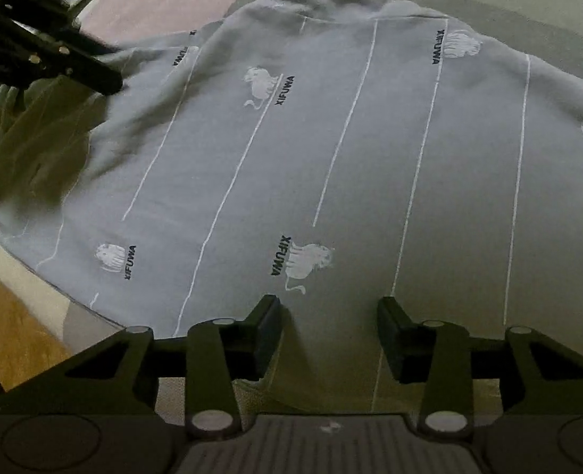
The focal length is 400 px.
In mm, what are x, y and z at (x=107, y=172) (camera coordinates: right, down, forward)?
(-110, -36, 215)

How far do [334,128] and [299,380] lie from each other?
11.7 centimetres

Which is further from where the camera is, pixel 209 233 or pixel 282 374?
pixel 209 233

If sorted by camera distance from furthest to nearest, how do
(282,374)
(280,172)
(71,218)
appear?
(71,218) → (280,172) → (282,374)

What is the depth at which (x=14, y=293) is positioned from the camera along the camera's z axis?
218 mm

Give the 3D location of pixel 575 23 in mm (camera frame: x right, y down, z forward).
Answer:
(175, -135, 175)

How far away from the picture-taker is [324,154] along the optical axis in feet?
0.600

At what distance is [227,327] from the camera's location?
0.350 ft

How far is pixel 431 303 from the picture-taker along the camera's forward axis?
0.152 metres

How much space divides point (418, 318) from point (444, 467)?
0.112 m

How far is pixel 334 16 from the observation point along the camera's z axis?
207 millimetres

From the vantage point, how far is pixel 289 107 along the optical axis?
0.640ft

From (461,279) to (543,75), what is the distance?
122mm

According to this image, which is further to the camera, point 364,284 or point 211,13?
point 211,13

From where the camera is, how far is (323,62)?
0.650ft

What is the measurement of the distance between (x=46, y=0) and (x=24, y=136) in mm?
106

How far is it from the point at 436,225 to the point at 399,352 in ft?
0.247

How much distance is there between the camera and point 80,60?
18.2 centimetres

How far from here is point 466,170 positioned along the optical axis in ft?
0.538

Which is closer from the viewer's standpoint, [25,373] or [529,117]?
[529,117]

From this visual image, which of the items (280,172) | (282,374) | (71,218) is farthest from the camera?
(71,218)

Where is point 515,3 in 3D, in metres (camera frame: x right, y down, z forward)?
(0.138, -0.148, 0.189)

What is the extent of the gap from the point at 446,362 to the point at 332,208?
0.104 meters
